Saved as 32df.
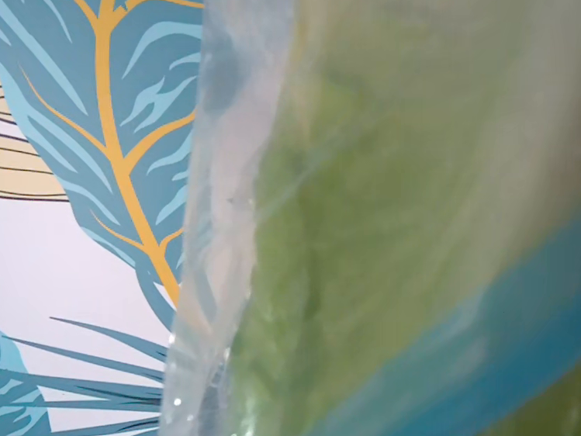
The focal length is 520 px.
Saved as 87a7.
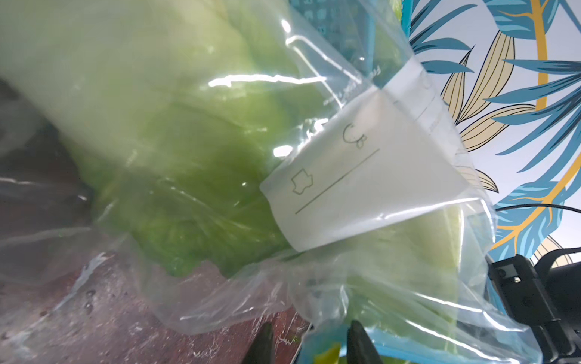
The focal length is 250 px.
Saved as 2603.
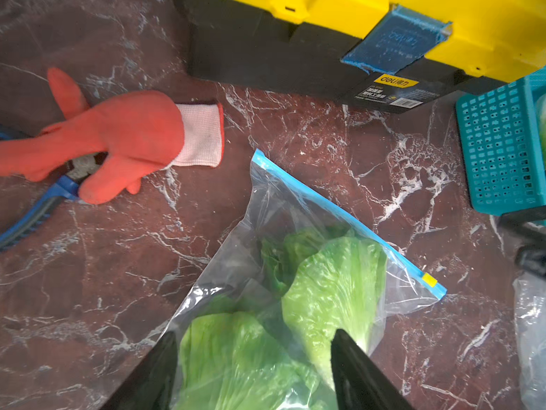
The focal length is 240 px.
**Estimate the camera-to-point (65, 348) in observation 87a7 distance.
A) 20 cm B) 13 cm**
B

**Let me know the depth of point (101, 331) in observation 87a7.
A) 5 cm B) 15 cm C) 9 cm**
B

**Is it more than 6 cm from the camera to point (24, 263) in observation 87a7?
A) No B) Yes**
B

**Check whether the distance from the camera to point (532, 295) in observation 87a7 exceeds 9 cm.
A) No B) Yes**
B

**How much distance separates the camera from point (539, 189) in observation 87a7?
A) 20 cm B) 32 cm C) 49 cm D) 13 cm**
C

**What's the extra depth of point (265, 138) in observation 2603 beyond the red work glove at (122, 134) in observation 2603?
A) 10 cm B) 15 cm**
A

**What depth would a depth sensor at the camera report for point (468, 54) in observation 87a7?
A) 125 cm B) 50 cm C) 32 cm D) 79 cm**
B

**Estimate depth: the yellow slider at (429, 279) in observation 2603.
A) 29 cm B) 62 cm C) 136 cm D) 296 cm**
A

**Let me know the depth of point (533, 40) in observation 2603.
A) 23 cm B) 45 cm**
A

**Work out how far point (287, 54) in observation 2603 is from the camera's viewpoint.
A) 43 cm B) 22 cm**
B

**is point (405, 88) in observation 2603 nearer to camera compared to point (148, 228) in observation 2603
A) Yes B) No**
B

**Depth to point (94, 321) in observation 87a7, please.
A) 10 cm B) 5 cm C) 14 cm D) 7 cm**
C

